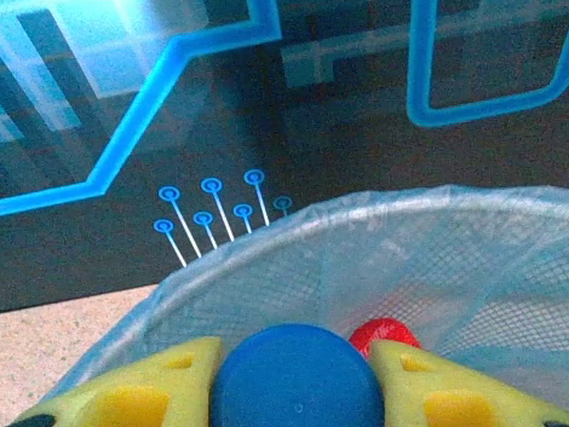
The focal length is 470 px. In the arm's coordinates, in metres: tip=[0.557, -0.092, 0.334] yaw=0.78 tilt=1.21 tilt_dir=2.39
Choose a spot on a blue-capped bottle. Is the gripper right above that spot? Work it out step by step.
Blue-capped bottle: at (296, 409)
Spot straight below the gripper: (295, 369)
Offset right in the picture ≈ 0.001 m
Offset up in the picture ≈ -0.011 m
Picture right, in the arm's axes = (cos(yaw), sin(yaw)) = (cos(0.78), sin(0.78)) = (0.711, 0.703)
Picture up, in the arm's axes = (-sin(yaw), cos(yaw)) = (-0.703, 0.711)
Move = offset right * picture right + offset up * picture up = 0.001 * (0.711, 0.703) + (-0.011) * (-0.703, 0.711) = (0.008, -0.007) m
Target = tip + move = (0.557, -0.092) + (0.008, -0.007) = (0.565, -0.099) m
Distance to move = sqrt(0.008^2 + (-0.007)^2) = 0.011 m
Lined up (within 0.02 m)? 0.011 < 0.02, so yes
